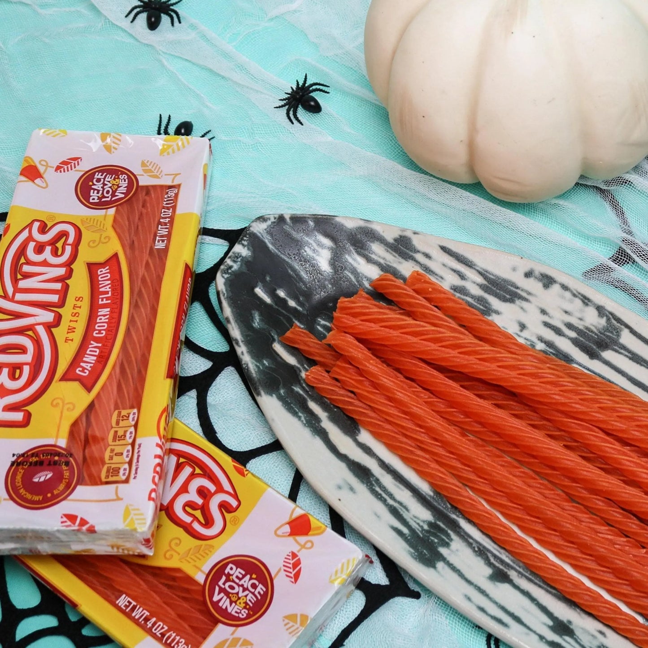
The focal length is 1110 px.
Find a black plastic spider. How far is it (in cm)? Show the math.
Position in the image: (302, 99)
Endpoints: (285, 111), (325, 84)
Size in the image = √((325 − 285)² + (111 − 84)²) = 48 px
Actual size ≈ 2.7 cm
Distance from the camera = focal length × actual size / size in the image = 1110 × 2.7 / 48 = 62.4 cm
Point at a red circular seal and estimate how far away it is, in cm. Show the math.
Position in the image: (41, 477)
Endpoints: (6, 491), (77, 463)
Size in the image = √((77 − 6)² + (491 − 463)²) = 76 px
Actual size ≈ 3.3 cm
Distance from the camera = focal length × actual size / size in the image = 1110 × 3.3 / 76 = 48.2 cm
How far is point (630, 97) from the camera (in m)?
0.52
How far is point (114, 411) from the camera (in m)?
0.50
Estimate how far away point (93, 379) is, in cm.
50.7
